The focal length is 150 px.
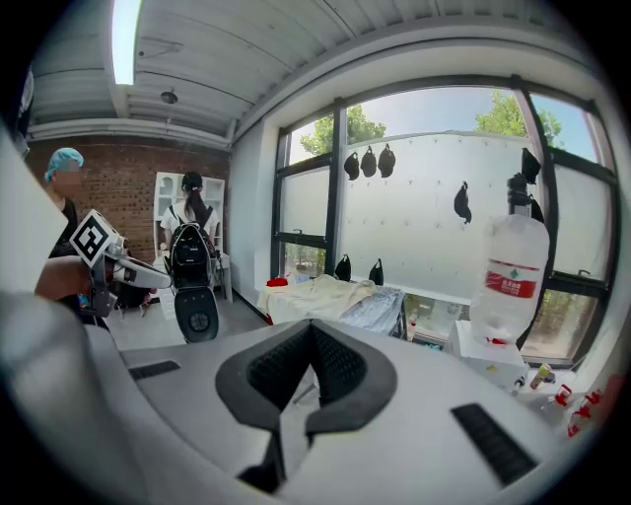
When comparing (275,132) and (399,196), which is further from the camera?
(275,132)

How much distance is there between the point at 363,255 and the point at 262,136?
1.81 m

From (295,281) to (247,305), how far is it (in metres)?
1.51

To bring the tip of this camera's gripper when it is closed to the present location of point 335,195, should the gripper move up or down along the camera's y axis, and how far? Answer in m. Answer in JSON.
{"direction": "up", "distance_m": 0.549}

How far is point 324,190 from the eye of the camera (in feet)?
4.74

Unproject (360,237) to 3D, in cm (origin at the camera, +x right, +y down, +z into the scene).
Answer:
(44.3, -11.4, 134.9)

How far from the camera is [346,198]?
1.36 m

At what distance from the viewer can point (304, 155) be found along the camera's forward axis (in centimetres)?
151.8

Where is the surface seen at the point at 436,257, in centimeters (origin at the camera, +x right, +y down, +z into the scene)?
(98.8, 6.8, 99.6)

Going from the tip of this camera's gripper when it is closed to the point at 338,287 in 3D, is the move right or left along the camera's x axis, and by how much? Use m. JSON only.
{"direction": "right", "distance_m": 0.165}

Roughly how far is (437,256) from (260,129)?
7.483ft

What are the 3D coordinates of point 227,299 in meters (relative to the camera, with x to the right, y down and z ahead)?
(-1.426, 0.835, 2.236)

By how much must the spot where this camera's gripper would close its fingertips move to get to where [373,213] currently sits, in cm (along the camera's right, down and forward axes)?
(53.9, -36.9, 113.7)

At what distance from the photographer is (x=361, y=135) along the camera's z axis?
45.29 inches

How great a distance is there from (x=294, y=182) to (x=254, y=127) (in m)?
0.96

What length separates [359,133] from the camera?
45.44 inches

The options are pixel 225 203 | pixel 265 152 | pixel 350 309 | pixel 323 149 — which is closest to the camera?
pixel 350 309

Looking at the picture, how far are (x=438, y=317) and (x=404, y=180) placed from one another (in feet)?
3.84

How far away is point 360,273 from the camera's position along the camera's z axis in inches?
55.49

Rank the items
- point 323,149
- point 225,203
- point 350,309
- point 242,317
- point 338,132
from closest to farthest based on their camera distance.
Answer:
point 350,309, point 338,132, point 323,149, point 242,317, point 225,203

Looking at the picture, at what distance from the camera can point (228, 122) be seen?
162.7 cm

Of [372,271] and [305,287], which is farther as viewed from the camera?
[372,271]

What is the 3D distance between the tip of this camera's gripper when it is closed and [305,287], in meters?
0.86

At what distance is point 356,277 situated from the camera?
144.2 cm

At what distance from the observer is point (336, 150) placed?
1.22 meters

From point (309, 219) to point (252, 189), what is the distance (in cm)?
77.8

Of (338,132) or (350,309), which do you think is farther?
(338,132)
